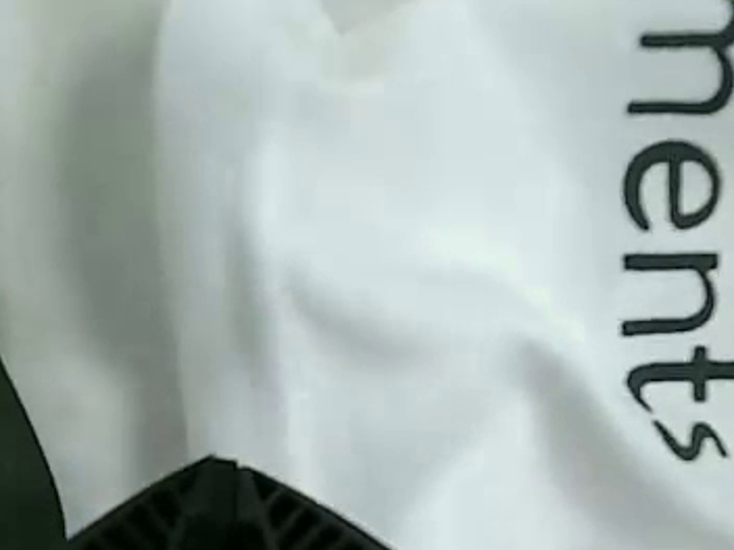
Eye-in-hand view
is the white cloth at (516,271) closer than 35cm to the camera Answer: Yes
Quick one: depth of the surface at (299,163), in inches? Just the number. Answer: 5.4
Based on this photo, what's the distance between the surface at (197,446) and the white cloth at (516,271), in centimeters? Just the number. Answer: 5.6
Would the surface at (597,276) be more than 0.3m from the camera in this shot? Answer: No
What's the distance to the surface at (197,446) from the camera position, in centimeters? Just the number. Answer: 14.3
